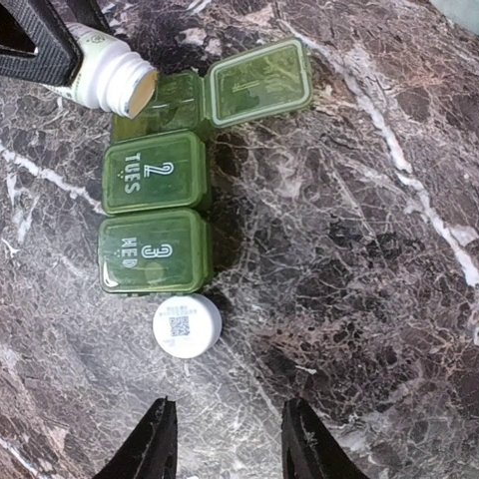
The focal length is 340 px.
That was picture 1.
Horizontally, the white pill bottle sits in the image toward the left.
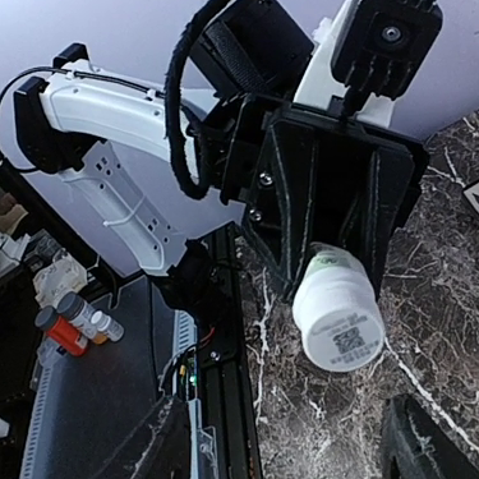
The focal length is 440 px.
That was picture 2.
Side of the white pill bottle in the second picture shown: right.
